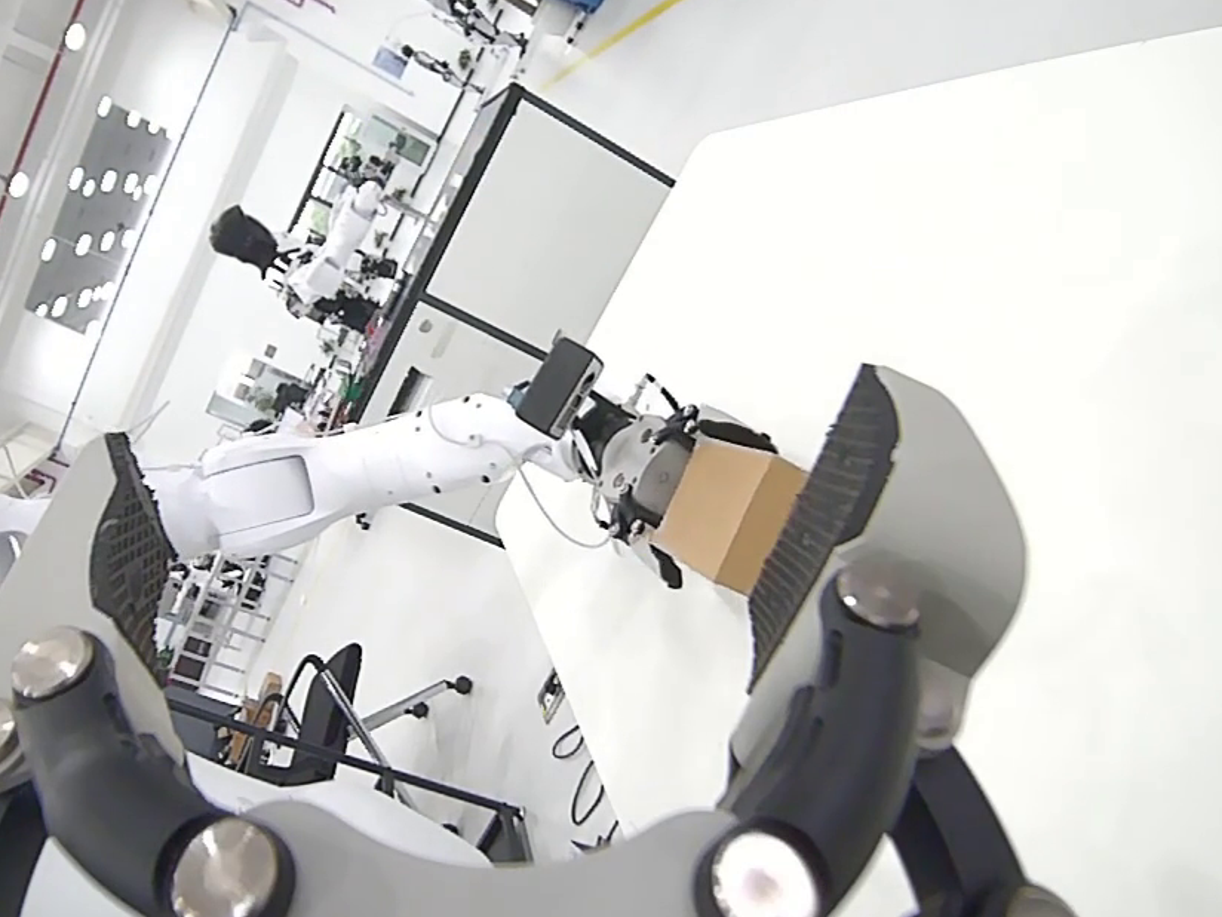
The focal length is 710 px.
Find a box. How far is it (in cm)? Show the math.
Position in the image: (734, 496)
Edges: (698, 573), (756, 451)
Apparent size = sqrt((756 - 698)^2 + (573 - 451)^2) = 135 px
Actual size: about 7.7 cm
Depth = focal length * actual size / apparent size = 710 * 7.7 / 135 = 40.5 cm
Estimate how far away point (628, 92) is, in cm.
414.5
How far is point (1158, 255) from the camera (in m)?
0.324
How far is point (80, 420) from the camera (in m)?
5.986
